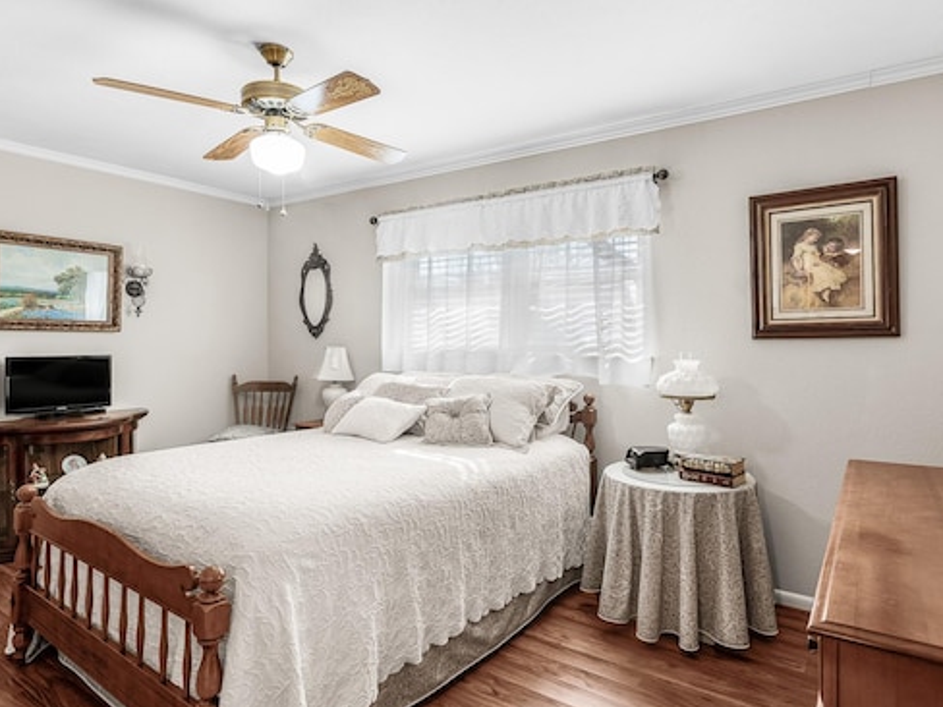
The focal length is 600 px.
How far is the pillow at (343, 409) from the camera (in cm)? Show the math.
Opposite edges: (359, 391), (323, 431)
Real size: about 33.3 cm
Apparent size = sqrt((359 - 323)^2 + (431 - 391)^2) = 54 px
Distance = focal length * real size / apparent size = 600 * 33.3 / 54 = 370.0 cm
